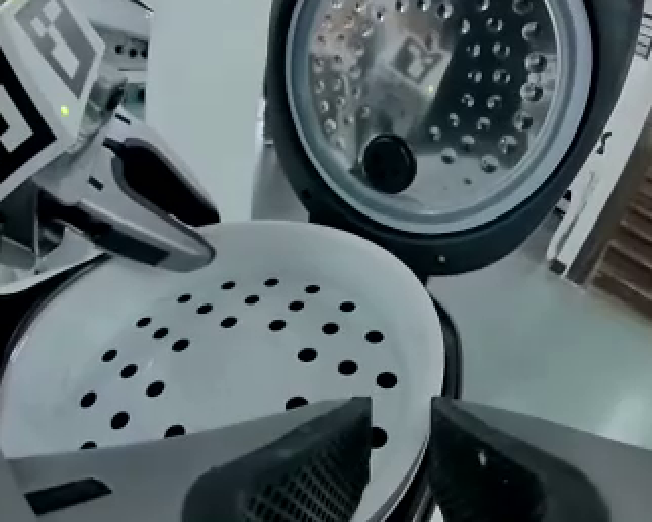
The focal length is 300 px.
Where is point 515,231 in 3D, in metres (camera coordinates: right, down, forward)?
(0.114, -0.018, 0.162)

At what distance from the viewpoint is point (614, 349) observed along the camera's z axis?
1170 millimetres

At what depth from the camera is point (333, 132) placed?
0.803 ft

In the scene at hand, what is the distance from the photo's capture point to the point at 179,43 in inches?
22.94

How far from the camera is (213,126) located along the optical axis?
0.738m

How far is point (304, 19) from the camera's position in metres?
0.209

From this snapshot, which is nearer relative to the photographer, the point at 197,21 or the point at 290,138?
the point at 290,138

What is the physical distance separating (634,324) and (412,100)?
2.240 meters

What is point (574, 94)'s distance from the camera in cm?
11.3

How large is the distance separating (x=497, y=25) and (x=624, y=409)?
1681 mm

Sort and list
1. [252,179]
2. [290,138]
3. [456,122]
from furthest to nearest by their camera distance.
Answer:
[252,179], [290,138], [456,122]

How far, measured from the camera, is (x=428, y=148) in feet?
0.638

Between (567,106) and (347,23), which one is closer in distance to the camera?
(567,106)

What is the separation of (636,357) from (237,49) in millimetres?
2240

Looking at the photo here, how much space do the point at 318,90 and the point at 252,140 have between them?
64.6 cm

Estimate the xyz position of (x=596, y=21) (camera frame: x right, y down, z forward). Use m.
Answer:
(0.123, -0.120, 0.086)

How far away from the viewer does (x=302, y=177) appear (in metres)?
0.270
